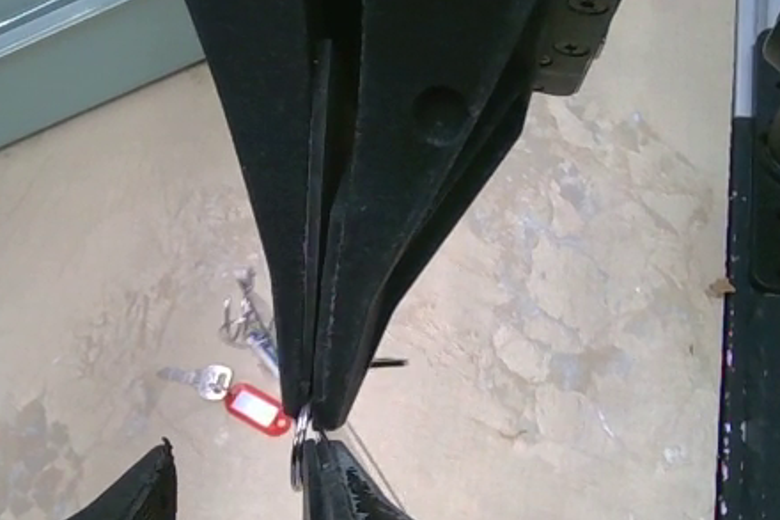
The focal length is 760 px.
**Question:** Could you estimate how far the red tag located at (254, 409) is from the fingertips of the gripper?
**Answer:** My estimate: 14.0 inches.

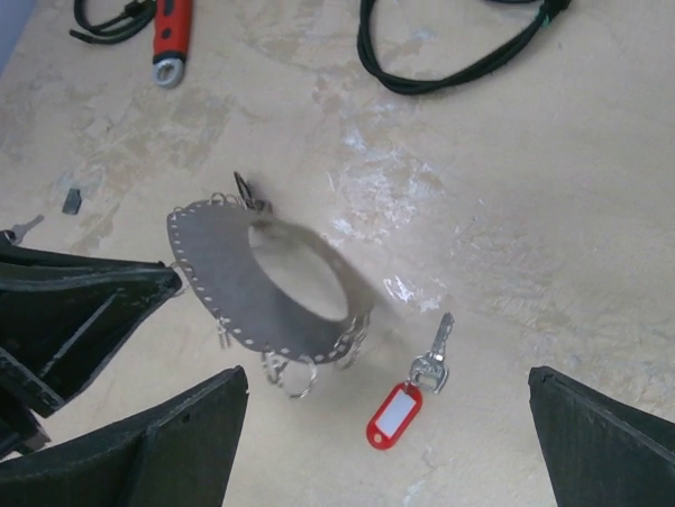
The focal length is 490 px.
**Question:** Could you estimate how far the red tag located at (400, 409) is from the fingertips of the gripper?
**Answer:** My estimate: 7.3 inches.

